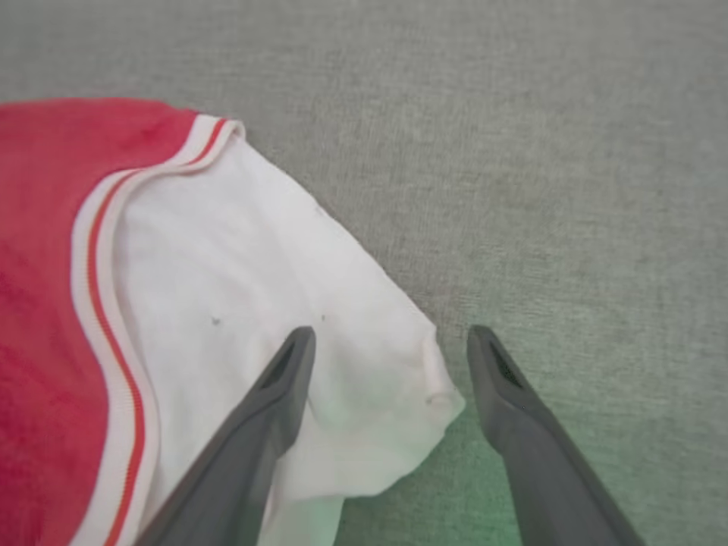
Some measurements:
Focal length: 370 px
Q: Find how much deeper pixel (398, 171) is than pixel (161, 381) in this image.
A: 3.0 centimetres.
Q: Which of these is closer to the viewer: pixel (202, 511) or pixel (142, 50)?
A: pixel (202, 511)
B: pixel (142, 50)
A: A: pixel (202, 511)
Q: What's the 3D distance pixel (246, 247) to pixel (261, 192)?
A: 2.0 centimetres
B: 4.0 centimetres
C: 8.1 centimetres
A: A: 2.0 centimetres
Q: How far does the camera sit from pixel (246, 247)?
A: 11.8 centimetres
B: 6.2 centimetres
A: A: 11.8 centimetres
Q: Which has the larger distance to the camera, pixel (195, 103) or pixel (261, 192)?
A: pixel (261, 192)
B: pixel (195, 103)
A: B: pixel (195, 103)
